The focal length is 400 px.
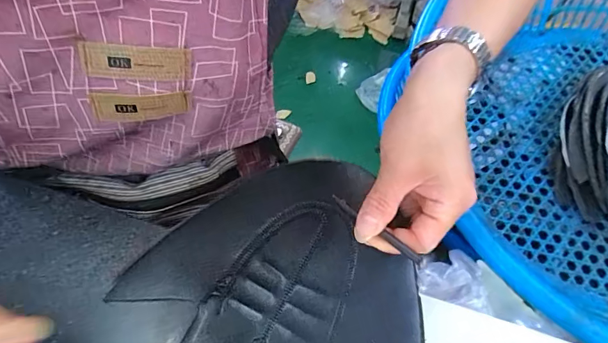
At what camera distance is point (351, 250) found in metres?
0.271

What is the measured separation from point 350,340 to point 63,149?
8.83 inches

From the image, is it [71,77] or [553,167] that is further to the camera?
[553,167]

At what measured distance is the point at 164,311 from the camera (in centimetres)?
25.8

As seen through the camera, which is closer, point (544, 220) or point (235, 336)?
point (235, 336)

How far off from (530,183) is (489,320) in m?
0.294

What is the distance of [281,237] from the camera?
10.90 inches

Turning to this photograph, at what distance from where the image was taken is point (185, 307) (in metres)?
0.260

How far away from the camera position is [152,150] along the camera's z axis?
0.954 ft

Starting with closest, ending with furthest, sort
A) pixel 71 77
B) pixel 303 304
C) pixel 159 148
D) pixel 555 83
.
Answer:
pixel 71 77
pixel 303 304
pixel 159 148
pixel 555 83

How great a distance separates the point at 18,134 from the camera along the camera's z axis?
24.5 centimetres

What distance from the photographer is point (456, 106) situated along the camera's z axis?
9.46 inches

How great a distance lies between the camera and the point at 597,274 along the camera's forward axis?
0.458 m

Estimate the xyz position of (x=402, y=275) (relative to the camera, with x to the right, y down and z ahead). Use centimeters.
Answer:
(6.5, 6.8, 26.5)

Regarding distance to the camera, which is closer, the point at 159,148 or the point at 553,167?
the point at 159,148

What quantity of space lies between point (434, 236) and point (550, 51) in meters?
0.496

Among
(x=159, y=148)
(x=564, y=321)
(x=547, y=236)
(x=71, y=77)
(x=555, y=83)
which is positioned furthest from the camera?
(x=555, y=83)

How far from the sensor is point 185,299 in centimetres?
26.3

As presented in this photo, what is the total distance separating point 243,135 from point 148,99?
9.1 cm

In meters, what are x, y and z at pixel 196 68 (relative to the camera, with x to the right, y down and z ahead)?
(-0.065, -0.063, 0.241)

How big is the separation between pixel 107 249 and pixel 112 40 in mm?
142

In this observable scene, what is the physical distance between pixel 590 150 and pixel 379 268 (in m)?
0.361

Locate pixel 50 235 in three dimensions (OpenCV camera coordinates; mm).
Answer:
(-179, 45, 281)
